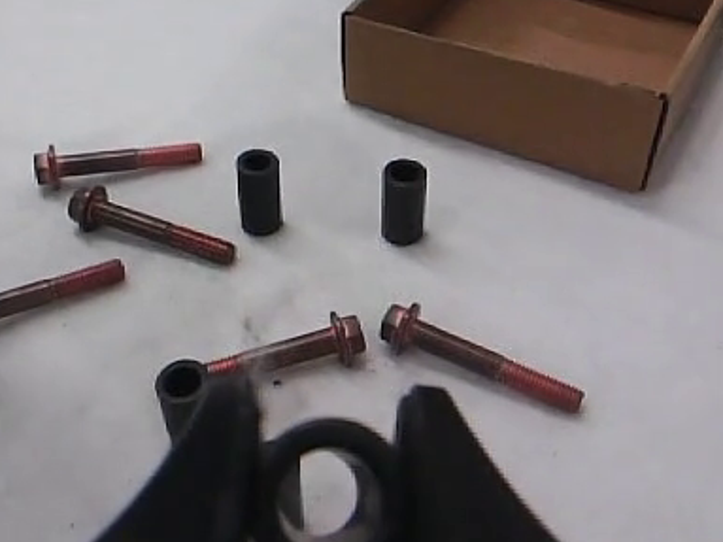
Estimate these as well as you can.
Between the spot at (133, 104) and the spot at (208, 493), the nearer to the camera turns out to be the spot at (208, 493).
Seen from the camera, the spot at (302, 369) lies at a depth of 33 cm.
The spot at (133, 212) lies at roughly 37 cm from the camera.
